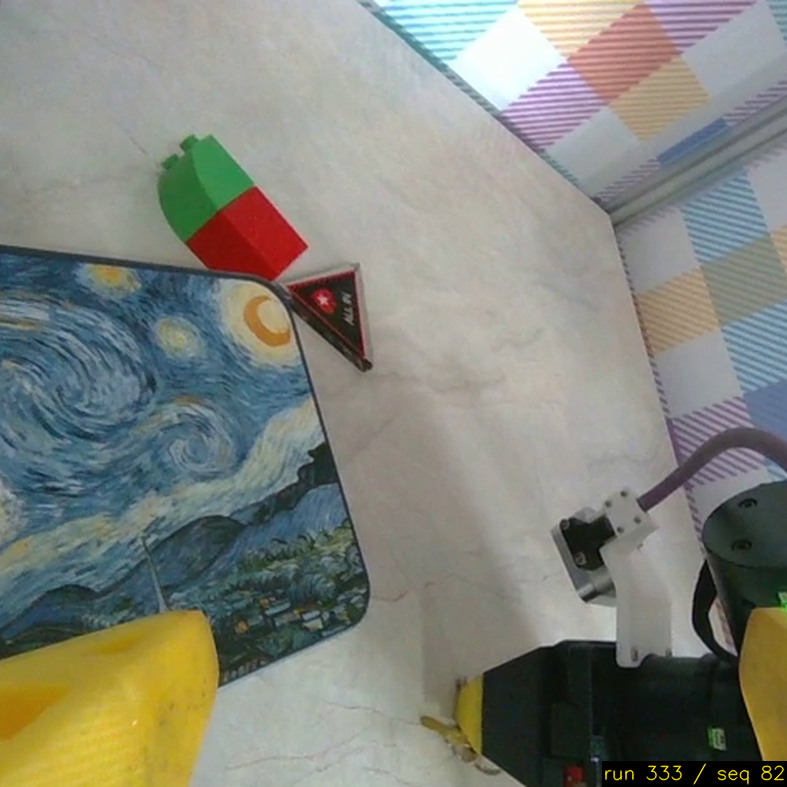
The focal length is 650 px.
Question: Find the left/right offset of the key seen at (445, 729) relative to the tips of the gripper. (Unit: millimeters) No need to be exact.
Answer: Left by 14 millimeters.

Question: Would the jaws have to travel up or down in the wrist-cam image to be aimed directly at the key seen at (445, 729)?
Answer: Down.

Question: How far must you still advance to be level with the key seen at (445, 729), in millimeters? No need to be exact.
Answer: 153 millimeters.

